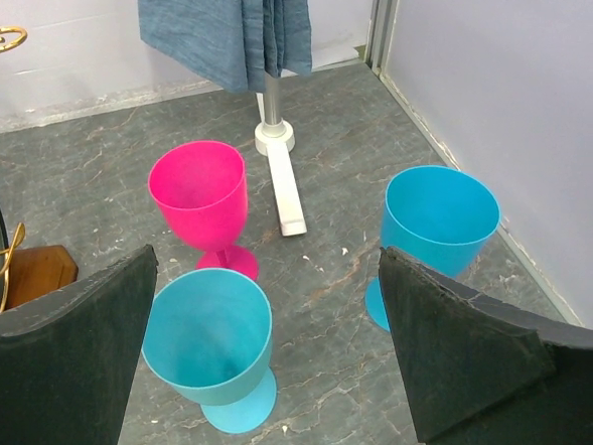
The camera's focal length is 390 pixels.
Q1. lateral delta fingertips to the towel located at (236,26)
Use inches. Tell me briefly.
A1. 1.1 in left or so.

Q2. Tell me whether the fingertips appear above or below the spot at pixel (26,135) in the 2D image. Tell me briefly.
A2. The fingertips appear below the spot at pixel (26,135) in the 2D image.

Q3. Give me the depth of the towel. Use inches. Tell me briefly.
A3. Approximately 14.2 in.

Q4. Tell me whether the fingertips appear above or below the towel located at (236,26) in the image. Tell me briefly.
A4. The fingertips appear below the towel located at (236,26) in the image.

